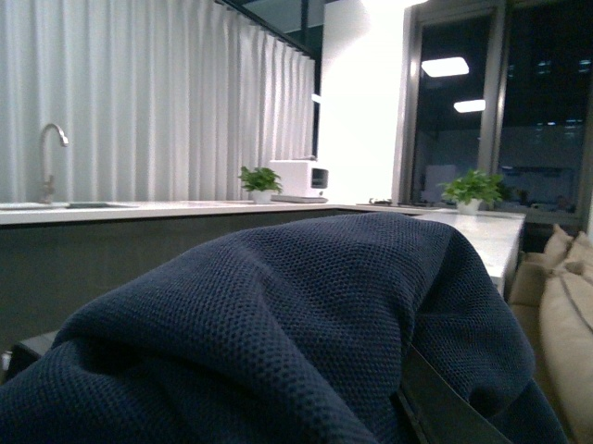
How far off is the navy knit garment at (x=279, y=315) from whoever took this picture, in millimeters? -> about 68 millimeters
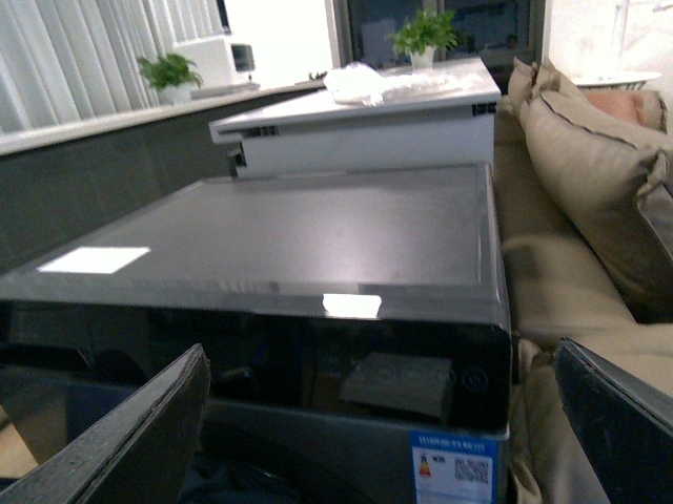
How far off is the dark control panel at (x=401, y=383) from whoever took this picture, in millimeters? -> about 322 millimeters
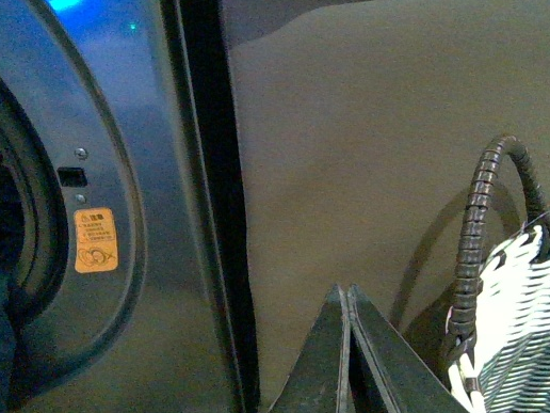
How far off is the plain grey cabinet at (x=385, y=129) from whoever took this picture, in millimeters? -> about 293 millimeters
